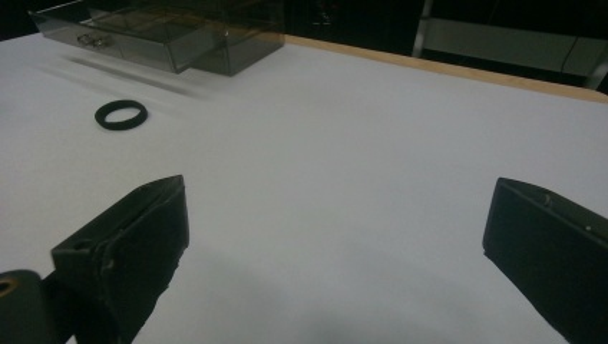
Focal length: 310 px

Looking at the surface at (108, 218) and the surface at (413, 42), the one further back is the surface at (413, 42).
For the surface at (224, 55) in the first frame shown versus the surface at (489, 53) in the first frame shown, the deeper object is the surface at (489, 53) in the first frame shown.
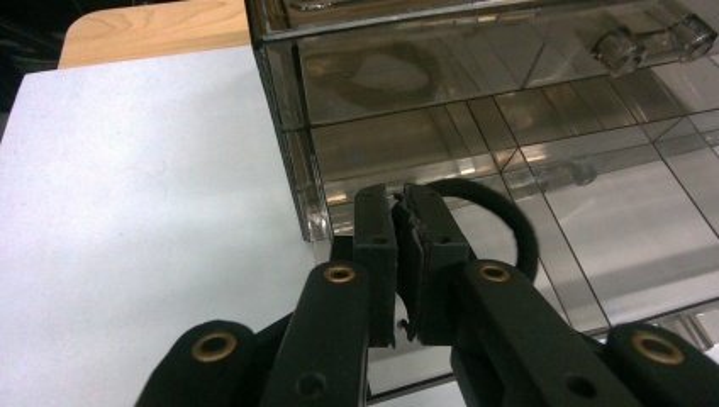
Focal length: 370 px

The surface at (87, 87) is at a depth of 22.2 cm.
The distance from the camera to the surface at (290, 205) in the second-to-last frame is 21.4 cm.
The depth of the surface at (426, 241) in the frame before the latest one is 19.3 cm.
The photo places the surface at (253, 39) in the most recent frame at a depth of 8.4 cm.
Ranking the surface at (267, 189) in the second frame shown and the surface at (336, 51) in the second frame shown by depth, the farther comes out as the surface at (267, 189) in the second frame shown.
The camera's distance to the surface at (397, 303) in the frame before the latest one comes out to 16.3 cm.
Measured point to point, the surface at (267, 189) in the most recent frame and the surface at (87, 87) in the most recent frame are 13.9 cm apart.
